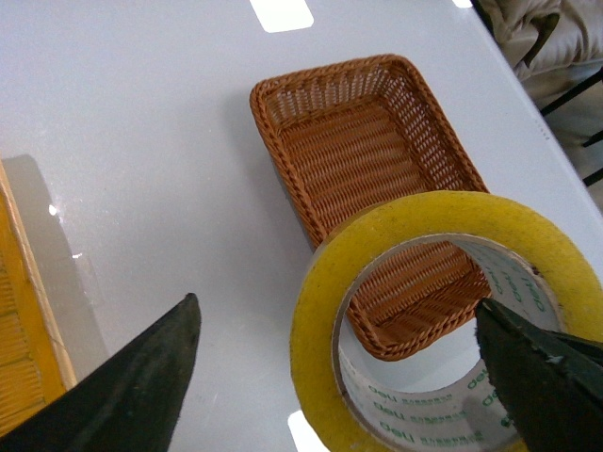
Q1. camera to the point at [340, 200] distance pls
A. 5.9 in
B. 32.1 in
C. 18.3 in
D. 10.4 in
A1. C

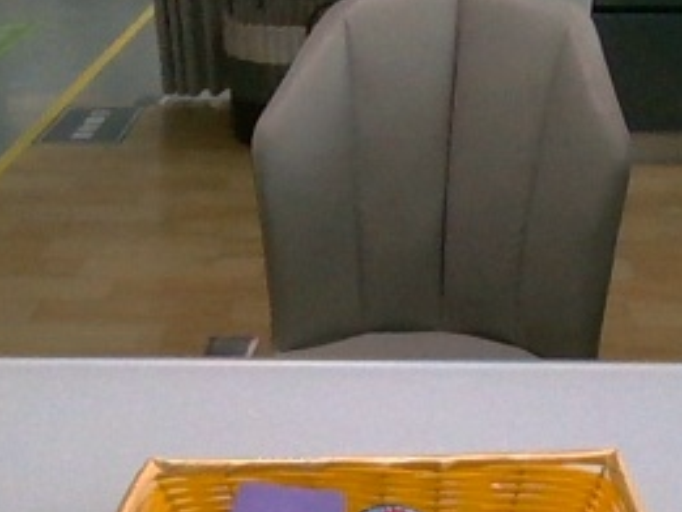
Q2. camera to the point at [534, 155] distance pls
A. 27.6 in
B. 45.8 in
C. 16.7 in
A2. B

